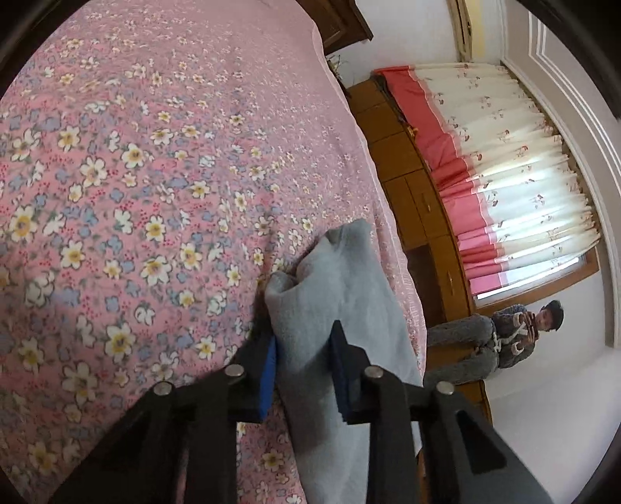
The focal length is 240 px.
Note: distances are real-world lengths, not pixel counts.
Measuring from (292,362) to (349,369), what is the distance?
2.9cm

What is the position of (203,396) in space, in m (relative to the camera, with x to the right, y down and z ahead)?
(-0.032, 0.044, 0.065)

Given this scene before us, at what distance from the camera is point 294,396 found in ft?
0.328

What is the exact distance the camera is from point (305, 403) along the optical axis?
98 mm

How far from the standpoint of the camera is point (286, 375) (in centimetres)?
10.1

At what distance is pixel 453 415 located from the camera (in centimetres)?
5.1

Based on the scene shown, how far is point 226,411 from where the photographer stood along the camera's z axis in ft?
0.200

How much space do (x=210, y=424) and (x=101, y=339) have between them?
0.153 feet

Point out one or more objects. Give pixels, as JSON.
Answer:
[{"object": "pink flowered bed", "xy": [136, 155]}, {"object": "red-and-white curtain", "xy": [505, 175]}, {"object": "seated person", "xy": [505, 337]}, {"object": "grey pants", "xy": [334, 295]}]

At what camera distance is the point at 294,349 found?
0.103 m

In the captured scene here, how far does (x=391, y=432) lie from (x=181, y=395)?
6.8cm

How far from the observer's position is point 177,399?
0.210 feet

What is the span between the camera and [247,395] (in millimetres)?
70

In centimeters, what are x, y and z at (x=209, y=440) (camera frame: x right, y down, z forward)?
(-2.5, 4.8, 4.8)
